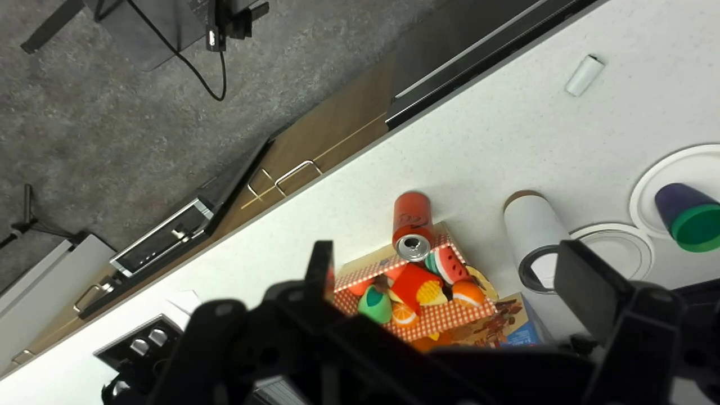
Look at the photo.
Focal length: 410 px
Report the depth value at the basket at pixel (438, 319).
783mm.

Could you check if the red can at pixel (413, 219) is closer to the camera than 400mm?
No.

Find which of point (80, 338) and point (495, 275) lies farther from the camera.
Point (80, 338).

depth from camera for point (661, 251)
741mm.

How far is point (70, 100) from me, looking through this camera?
1865mm.

